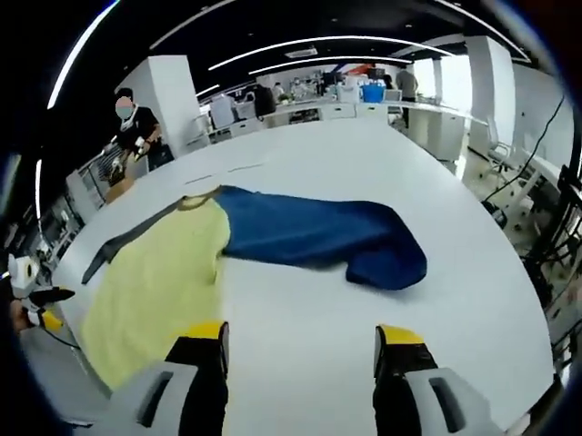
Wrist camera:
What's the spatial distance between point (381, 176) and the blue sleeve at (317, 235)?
Around 17.4cm, point to point.
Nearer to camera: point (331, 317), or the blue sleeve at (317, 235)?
Point (331, 317) is closer to the camera.
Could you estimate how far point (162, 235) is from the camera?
The camera is 28.7cm from point (162, 235).
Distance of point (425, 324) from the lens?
Approximately 12.1cm.
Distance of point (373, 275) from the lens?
Roughly 16.5cm.
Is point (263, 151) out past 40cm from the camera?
Yes.
